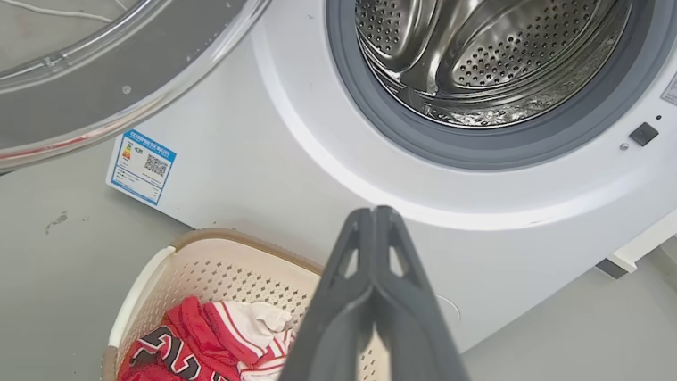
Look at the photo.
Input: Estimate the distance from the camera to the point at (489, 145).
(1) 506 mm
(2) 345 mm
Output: 1
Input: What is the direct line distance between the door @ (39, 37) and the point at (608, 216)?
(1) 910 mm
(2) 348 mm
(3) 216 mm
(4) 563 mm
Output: 4
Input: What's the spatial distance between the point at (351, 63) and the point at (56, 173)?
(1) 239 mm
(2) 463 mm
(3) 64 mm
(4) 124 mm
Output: 2
